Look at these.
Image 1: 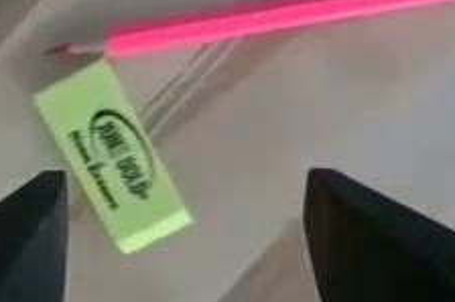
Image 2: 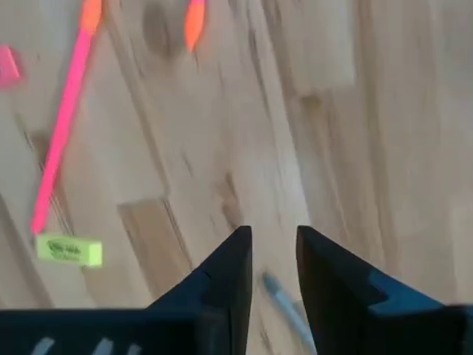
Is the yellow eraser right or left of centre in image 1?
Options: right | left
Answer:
left
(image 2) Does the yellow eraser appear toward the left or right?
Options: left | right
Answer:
left
